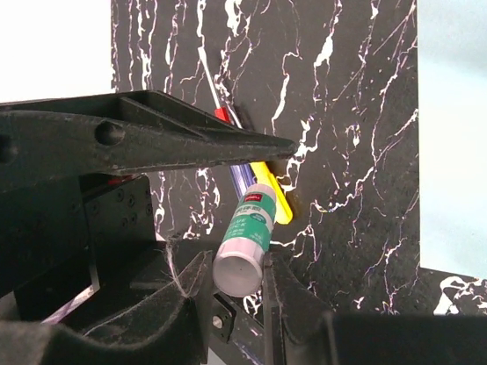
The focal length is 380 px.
the glue stick measured width	1.9 cm
the glue stick depth	14.1 cm
